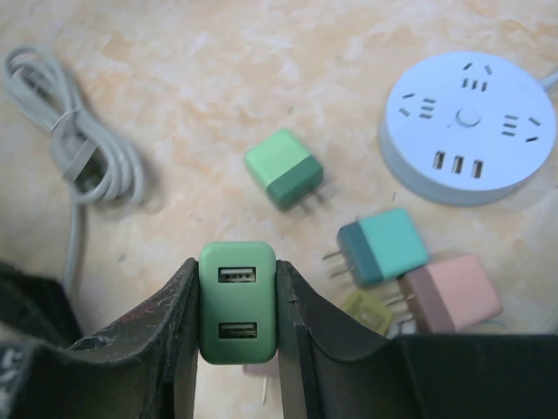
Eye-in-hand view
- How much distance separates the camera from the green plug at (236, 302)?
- 12.4 centimetres
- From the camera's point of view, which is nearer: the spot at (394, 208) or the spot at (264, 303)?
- the spot at (264, 303)
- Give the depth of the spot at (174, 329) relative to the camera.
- 8.6 centimetres
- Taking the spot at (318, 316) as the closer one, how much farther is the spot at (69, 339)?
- 16.0 centimetres
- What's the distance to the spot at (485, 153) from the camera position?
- 26.3 centimetres
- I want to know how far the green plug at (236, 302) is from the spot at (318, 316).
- 4.1 centimetres
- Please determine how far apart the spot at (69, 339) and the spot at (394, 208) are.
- 23.2 centimetres
